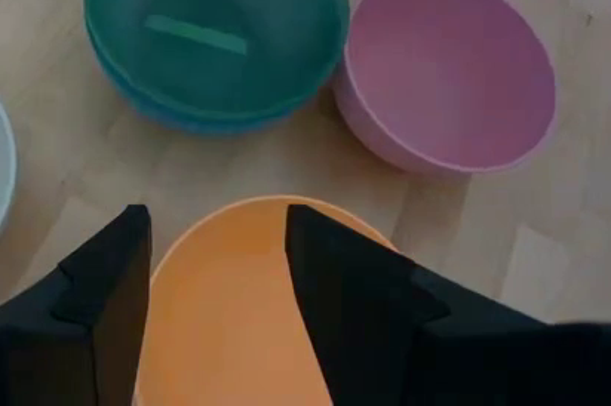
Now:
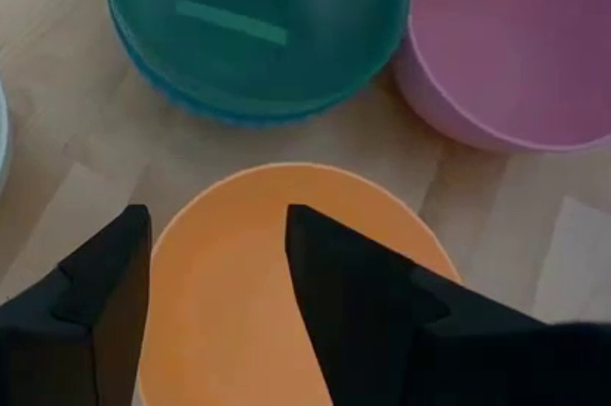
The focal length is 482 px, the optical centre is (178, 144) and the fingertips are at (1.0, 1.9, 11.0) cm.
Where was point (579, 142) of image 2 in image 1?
[497, 164]
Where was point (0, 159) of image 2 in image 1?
[10, 193]
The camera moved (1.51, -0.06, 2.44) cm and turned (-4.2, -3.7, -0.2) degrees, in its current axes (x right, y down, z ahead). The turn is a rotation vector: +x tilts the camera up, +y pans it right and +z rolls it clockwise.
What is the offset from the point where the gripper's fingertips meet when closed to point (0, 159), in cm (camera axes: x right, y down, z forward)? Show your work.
In image 1: (10, 193)
Lens distortion: small
With the camera's turn undone = (10, 193) rotated by (4.2, 3.7, 0.2) degrees = (45, 156)
Shift in x = 45 - 0 = 45 px
Pixels from centre = 45 - 178 = -133 px
Depth = (focal length * move right - pixels from centre * move ahead) / shift = (482 * 1.51 - (-133) * 2.44) / 45 = (727.82 - (-324.52)) / 45 = 1052.34 / 45 = 23.4 cm
Right of the camera = (x - centre x) * depth / focal length = (0 - 178) * 23.4 / 482 = -8.6 cm
Down from the camera = (y - centre y) * depth / focal length = (159 - 144) * 23.4 / 482 = 0.7 cm
Offset = (right, down, depth) - fingertips = (-8.6, 0.7, 23.4) - (1.0, 1.9, 11.0) = (-9.6, -1.2, 12.4) cm
Between the fingers? no
